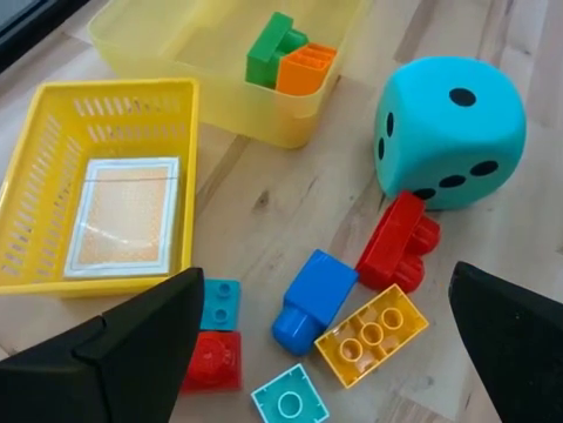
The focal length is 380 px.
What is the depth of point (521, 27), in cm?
40.7
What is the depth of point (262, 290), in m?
0.260
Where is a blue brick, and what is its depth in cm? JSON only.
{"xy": [223, 289], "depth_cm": 23.8}
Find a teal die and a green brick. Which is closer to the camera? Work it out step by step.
Teal die: pixel (449, 115), depth ≈ 23.2 cm
Green brick: pixel (280, 40), depth ≈ 33.1 cm
Comparison: 23.2 < 33.1
Closer: teal die
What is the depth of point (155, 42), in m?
0.355
